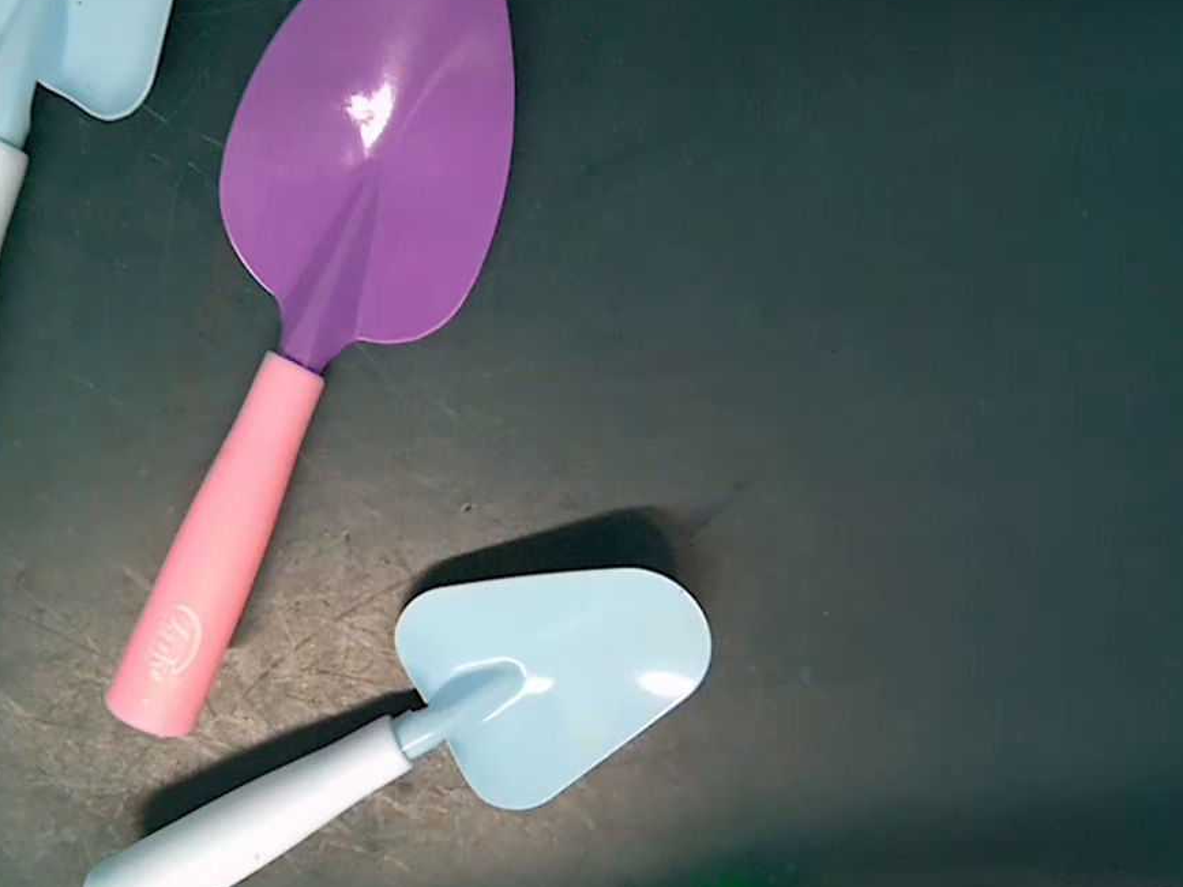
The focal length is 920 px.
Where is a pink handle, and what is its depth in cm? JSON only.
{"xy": [165, 677], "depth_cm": 24.7}
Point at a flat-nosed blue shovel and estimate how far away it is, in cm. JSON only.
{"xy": [547, 660], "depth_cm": 27.2}
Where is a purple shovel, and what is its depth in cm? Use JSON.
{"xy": [374, 120], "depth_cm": 23.8}
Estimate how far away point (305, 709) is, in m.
0.29
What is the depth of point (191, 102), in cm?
24.5
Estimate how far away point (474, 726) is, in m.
0.28
